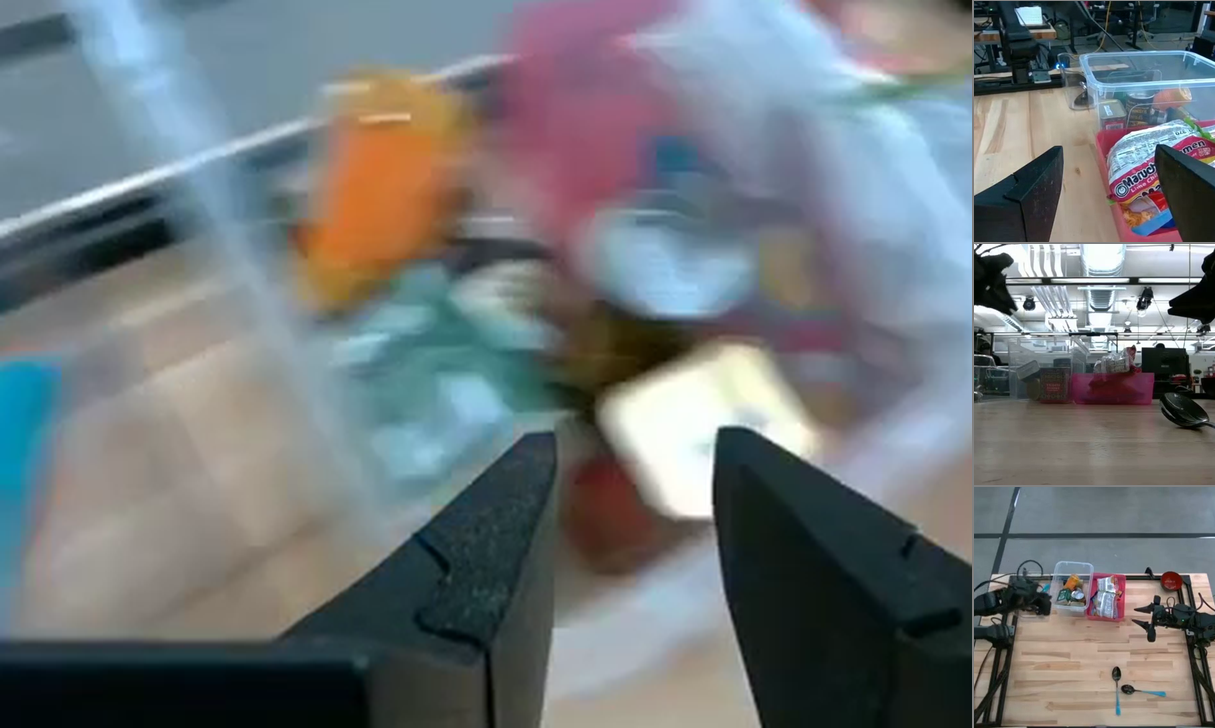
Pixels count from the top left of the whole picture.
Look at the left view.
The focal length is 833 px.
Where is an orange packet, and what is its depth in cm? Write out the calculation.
Position in the image: (375, 196)
Opposite edges: (362, 303), (413, 73)
Apparent size = √((413 − 362)² + (303 − 73)²) = 236 px
Actual size ≈ 8.7 cm
Distance = focal length × actual size / apparent size = 833 × 8.7 / 236 = 30.7 cm
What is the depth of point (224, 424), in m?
0.317
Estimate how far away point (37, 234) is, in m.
0.325
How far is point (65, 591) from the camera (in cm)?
27.5
